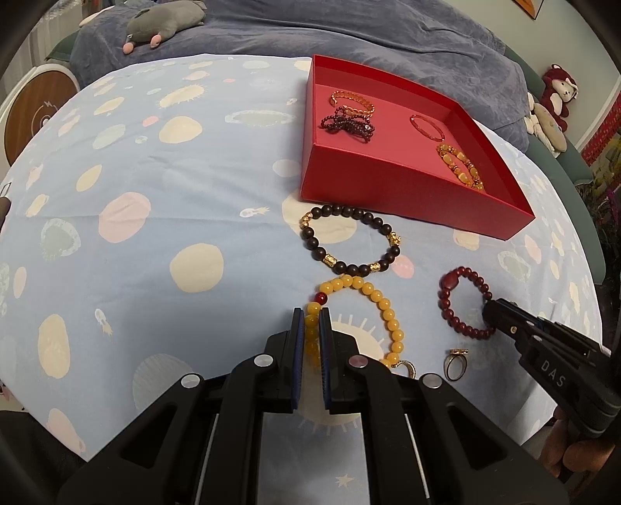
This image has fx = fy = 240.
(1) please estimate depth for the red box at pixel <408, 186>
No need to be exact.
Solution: ~15 centimeters
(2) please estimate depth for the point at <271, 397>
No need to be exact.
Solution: ~6 centimeters
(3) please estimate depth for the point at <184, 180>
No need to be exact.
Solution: ~16 centimeters
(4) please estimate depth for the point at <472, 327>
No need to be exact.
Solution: ~15 centimeters
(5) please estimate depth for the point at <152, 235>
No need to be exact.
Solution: ~14 centimeters
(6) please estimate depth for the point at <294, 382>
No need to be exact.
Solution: ~7 centimeters
